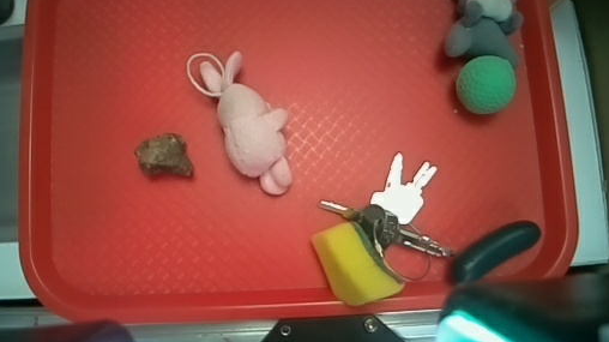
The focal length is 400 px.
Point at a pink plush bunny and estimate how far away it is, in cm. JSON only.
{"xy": [248, 127], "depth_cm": 28.0}
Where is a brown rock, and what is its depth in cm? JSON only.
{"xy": [163, 155], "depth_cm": 28.8}
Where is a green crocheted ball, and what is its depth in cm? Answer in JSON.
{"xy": [486, 85], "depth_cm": 27.7}
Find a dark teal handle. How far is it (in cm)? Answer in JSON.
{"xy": [494, 250], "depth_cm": 28.4}
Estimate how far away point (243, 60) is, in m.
0.312
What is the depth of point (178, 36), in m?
0.313
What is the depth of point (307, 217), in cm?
30.2
